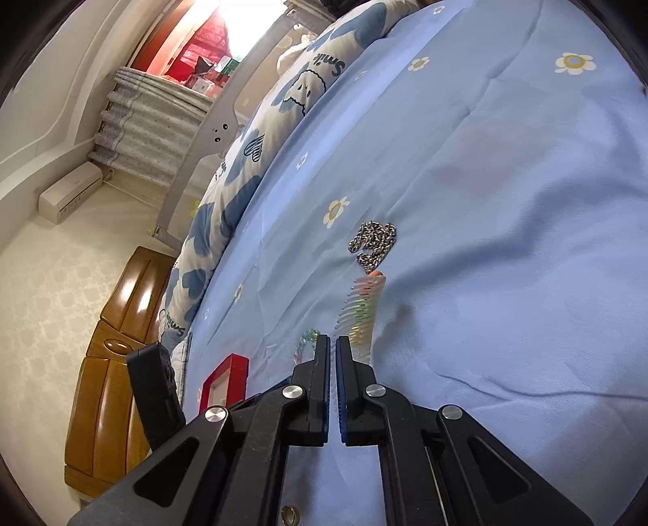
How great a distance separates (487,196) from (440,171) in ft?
0.206

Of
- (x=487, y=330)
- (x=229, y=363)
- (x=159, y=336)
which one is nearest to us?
(x=487, y=330)

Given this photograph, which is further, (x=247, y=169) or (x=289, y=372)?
(x=247, y=169)

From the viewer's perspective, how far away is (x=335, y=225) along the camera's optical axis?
294 mm

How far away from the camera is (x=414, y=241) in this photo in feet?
0.599

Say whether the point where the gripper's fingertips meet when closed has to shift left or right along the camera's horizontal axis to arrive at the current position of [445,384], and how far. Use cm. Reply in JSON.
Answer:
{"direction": "right", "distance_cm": 5.9}

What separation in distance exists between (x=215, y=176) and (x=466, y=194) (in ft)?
3.531

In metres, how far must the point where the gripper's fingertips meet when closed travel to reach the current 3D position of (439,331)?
0.062

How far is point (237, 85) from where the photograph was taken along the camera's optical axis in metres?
1.075

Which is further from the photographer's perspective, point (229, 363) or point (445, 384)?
point (229, 363)

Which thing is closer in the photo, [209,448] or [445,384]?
[209,448]

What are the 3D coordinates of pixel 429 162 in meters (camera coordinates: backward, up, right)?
(-0.197, 0.106, 0.091)

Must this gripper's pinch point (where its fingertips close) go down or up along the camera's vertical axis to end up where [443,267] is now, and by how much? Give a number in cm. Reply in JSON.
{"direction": "up", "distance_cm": 4.3}

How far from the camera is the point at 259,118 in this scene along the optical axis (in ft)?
2.507

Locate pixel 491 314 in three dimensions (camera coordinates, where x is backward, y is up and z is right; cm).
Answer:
(-10.7, -1.9, 8.3)

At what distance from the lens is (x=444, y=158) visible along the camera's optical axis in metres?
0.181

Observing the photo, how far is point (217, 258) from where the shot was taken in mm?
930

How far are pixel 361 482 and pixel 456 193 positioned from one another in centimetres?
20.9

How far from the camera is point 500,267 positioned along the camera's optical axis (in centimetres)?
11.2

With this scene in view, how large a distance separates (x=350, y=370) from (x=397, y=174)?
0.672 feet

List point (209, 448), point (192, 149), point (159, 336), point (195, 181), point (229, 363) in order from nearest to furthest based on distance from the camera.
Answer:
point (209, 448), point (229, 363), point (159, 336), point (192, 149), point (195, 181)

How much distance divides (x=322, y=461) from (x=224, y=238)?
0.893 metres

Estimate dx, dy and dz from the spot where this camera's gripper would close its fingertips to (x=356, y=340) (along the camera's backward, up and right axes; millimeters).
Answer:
(-17, -1, 15)

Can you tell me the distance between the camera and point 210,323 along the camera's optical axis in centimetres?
69.1

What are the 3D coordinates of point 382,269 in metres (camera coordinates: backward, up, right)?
(-0.201, 0.007, 0.044)

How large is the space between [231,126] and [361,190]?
55.64 inches

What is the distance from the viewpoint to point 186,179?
138.2cm
